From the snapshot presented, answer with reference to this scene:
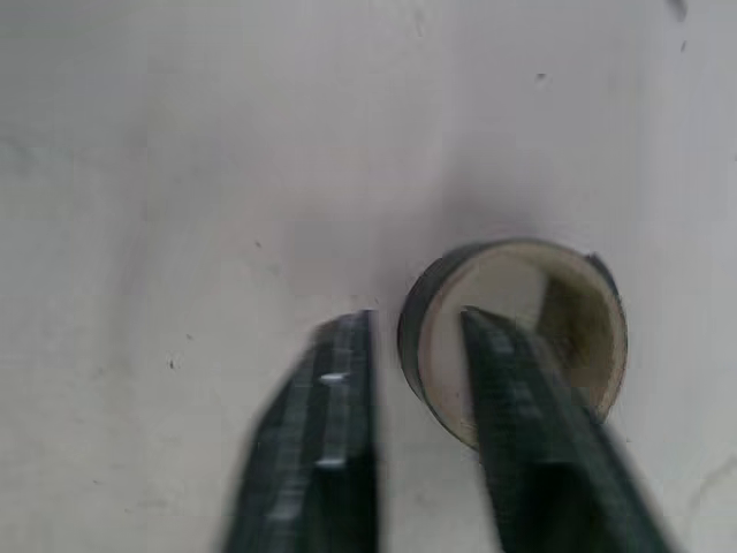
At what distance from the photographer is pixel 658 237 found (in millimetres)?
128

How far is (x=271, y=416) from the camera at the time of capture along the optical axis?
66 mm

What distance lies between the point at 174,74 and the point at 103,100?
0.02 meters

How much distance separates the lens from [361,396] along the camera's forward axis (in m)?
0.07

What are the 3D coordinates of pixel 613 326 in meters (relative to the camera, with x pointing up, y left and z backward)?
(-0.012, -0.061, -0.109)

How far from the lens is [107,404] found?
108 mm

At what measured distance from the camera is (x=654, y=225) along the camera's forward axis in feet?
0.42

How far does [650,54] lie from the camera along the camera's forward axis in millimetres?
125

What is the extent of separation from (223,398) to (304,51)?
0.09 meters

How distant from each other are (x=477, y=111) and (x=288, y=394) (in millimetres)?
88

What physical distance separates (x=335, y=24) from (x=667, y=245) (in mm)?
109

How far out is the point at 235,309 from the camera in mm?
110

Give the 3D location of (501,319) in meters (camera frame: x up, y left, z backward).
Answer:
(-0.008, -0.028, -0.091)

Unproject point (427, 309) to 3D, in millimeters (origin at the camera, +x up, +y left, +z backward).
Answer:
(-7, -15, -101)

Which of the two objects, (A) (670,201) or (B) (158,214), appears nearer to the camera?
(B) (158,214)

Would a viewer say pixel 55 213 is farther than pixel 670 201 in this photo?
No

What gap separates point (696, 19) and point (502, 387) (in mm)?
129

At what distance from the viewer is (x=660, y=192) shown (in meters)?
0.13

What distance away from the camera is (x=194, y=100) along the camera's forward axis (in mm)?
105

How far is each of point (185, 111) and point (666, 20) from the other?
0.13 m
